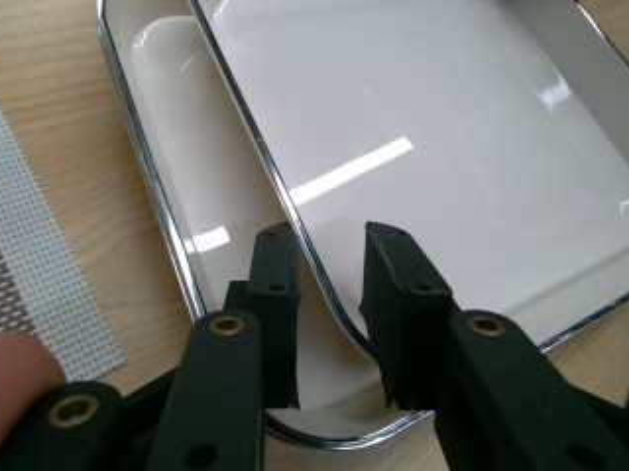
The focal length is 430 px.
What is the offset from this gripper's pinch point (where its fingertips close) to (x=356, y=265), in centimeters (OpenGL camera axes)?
(0.8, -0.1, -0.8)

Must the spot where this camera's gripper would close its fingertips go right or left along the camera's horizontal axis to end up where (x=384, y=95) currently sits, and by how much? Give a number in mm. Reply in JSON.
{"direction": "right", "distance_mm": 23}

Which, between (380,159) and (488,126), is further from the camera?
(488,126)

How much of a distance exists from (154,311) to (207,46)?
83 millimetres

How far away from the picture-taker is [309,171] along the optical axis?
0.131 m

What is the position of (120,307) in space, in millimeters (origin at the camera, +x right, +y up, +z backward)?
(-51, -19, -108)

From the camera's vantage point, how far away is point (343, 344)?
105 mm

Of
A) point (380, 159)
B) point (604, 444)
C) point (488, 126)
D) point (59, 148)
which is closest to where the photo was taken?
point (604, 444)

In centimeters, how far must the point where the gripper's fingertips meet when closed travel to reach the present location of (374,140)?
6.0

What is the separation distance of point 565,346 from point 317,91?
0.427ft

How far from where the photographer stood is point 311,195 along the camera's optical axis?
12.7 centimetres

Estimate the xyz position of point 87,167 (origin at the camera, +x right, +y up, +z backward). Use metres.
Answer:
(-0.066, 0.020, -0.120)

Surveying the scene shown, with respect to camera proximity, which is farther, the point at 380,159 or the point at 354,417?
the point at 380,159

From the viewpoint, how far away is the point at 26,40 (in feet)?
0.424

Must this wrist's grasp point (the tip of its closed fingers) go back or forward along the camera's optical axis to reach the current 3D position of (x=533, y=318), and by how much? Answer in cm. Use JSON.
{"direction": "forward", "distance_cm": 3.7}

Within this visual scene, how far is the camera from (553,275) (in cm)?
16.6

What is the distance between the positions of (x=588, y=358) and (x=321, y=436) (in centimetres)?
12.3

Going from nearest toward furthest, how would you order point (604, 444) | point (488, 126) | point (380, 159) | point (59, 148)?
1. point (604, 444)
2. point (59, 148)
3. point (380, 159)
4. point (488, 126)

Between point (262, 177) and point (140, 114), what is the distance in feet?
0.118

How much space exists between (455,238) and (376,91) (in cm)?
6.3

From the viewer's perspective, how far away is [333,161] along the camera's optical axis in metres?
0.139

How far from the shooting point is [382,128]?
158 millimetres

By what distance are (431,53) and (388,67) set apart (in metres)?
0.026

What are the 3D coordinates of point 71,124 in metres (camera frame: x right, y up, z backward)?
(-0.073, 0.033, -0.124)

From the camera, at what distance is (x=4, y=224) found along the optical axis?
105 millimetres

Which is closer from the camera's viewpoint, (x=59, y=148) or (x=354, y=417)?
(x=354, y=417)

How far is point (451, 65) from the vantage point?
0.185 m
